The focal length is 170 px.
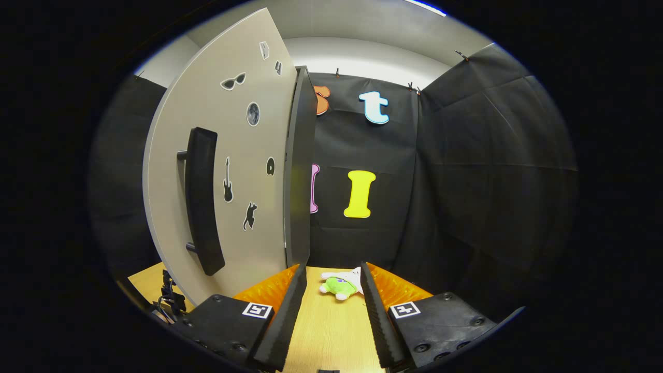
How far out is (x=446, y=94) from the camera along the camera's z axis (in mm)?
542

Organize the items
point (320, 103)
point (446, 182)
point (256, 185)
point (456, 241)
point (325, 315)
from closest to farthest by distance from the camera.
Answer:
1. point (256, 185)
2. point (325, 315)
3. point (456, 241)
4. point (446, 182)
5. point (320, 103)

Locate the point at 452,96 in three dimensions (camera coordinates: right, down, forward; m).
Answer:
(0.568, -0.509, 0.504)

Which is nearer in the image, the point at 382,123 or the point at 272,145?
the point at 272,145

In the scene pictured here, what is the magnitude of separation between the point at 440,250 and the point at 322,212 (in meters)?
0.648

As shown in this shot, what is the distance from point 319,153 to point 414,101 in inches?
28.61

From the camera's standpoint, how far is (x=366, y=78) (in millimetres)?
803

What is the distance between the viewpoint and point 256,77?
7.29 inches

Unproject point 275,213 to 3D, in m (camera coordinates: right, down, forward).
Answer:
(-0.128, 0.059, 0.355)

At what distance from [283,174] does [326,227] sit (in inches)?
23.46

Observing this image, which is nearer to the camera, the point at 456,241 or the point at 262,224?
the point at 262,224

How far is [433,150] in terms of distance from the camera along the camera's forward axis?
71.3cm

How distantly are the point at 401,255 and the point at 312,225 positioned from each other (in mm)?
589

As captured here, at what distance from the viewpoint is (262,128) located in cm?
25.4

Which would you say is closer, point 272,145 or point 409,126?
point 272,145

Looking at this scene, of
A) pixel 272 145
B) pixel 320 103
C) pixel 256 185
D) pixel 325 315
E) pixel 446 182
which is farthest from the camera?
pixel 320 103

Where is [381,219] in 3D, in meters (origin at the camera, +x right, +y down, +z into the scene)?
(0.282, 0.188, 0.915)

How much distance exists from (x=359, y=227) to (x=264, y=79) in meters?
0.885

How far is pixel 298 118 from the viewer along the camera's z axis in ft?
1.330

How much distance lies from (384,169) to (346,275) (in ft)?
2.093

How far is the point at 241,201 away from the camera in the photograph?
0.215 m

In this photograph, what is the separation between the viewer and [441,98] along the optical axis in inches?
23.11

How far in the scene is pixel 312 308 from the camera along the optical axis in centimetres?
43.2
